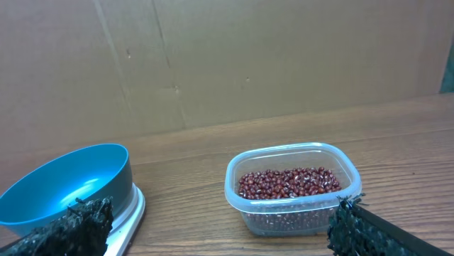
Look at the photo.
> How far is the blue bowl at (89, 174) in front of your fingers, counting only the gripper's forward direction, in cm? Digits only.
25.1
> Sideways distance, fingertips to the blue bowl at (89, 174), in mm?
237 left
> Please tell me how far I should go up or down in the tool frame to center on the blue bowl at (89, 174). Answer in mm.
167 down
